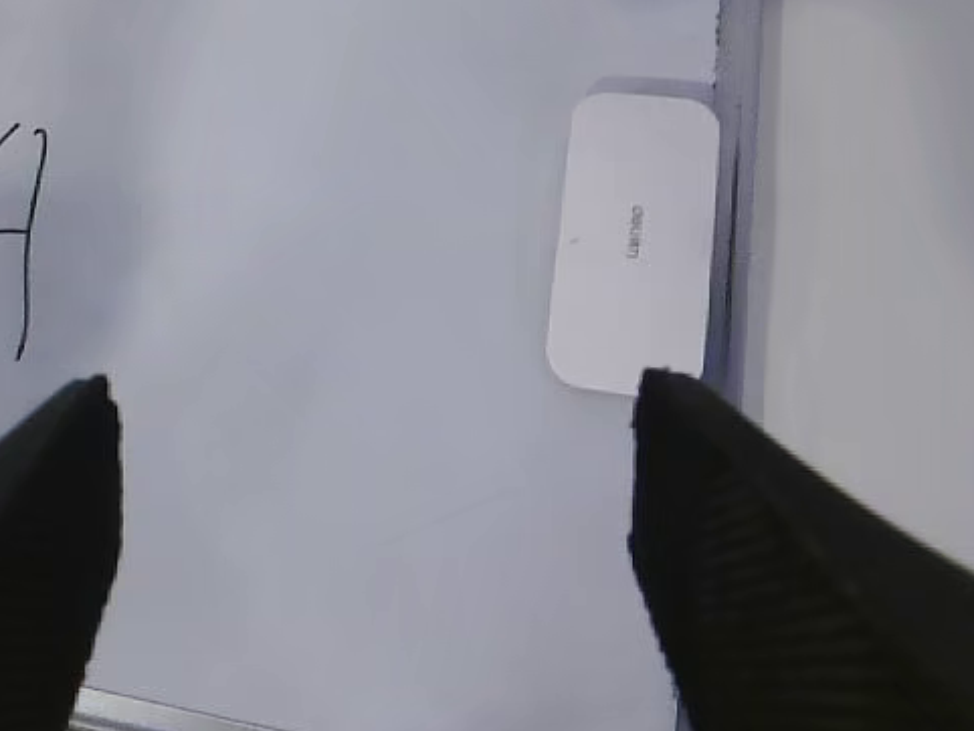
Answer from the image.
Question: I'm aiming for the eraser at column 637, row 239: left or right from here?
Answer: Right.

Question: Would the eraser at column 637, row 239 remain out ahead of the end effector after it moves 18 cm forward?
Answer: Yes.

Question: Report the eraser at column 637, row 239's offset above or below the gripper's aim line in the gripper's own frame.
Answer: Down 10.7 cm.

